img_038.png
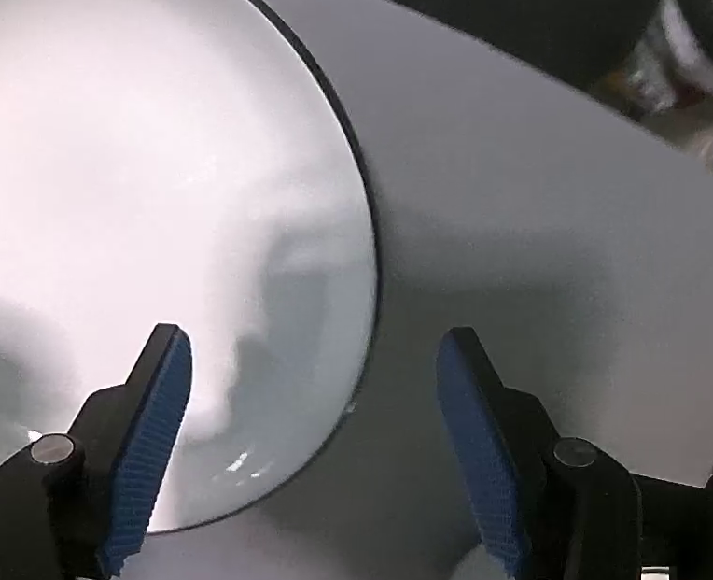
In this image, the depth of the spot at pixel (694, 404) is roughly 21.7 cm.
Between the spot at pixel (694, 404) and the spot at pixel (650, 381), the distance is 3.3 cm.
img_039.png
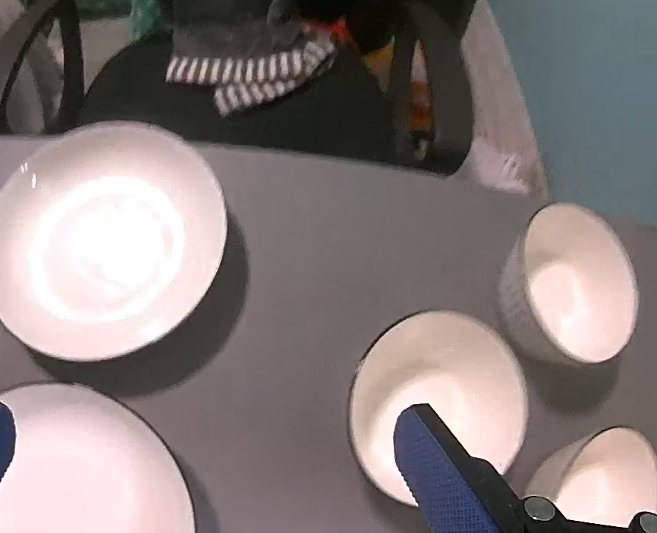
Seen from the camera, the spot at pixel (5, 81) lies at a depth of 42.1 cm.
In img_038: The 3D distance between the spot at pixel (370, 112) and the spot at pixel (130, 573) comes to 22.6 cm.
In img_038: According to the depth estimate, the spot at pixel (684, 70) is 54.6 cm from the camera.
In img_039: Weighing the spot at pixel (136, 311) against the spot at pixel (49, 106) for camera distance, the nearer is the spot at pixel (136, 311).
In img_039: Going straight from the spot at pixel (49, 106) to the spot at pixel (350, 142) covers 92.7 cm.
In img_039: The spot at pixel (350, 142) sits 65.7 cm from the camera.
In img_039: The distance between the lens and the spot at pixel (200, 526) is 25.8 cm.
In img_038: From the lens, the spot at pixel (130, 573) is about 23.1 cm away.
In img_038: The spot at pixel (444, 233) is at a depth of 18.0 cm.
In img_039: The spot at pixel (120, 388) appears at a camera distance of 28.0 cm.
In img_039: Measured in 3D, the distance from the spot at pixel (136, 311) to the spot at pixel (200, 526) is 14.8 cm.
